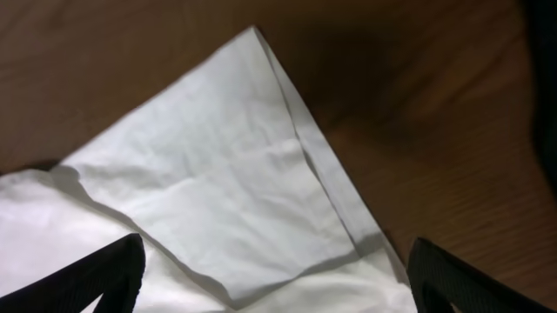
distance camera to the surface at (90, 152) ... 28.4 centimeters
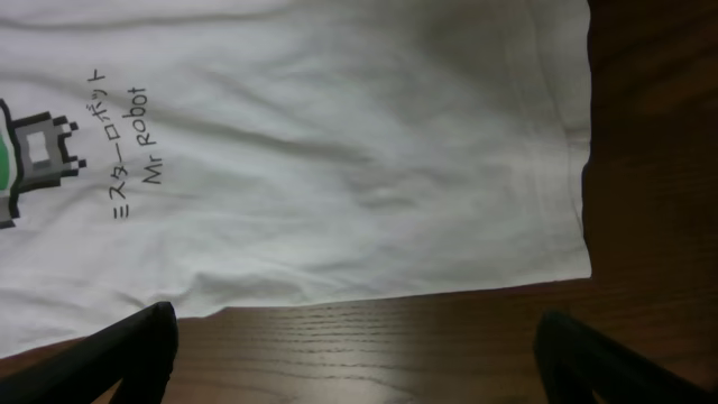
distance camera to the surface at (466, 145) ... 23.6 centimeters
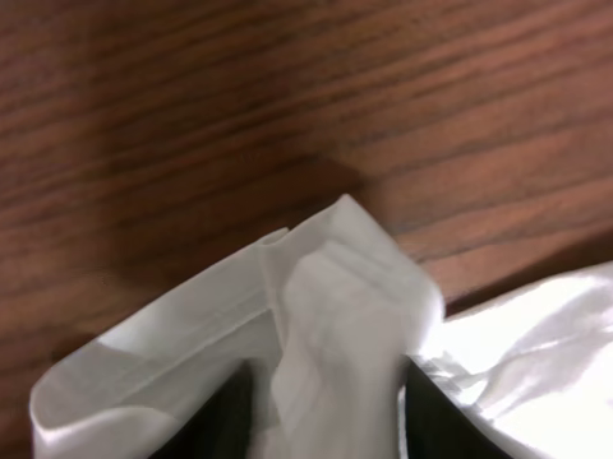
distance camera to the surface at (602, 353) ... 12.9 centimeters
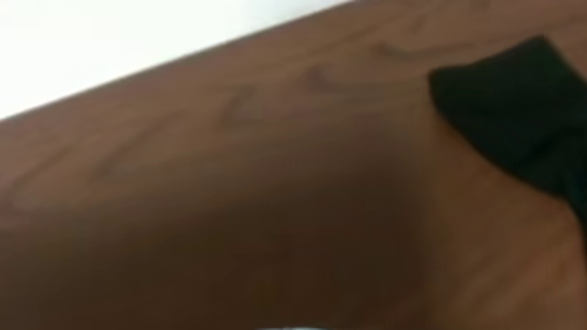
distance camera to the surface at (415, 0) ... 55.3 centimeters
